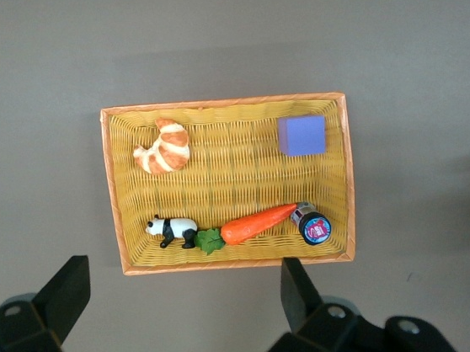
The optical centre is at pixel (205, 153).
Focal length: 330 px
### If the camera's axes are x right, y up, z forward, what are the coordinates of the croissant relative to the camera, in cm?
(-6.2, -0.2, 53.8)

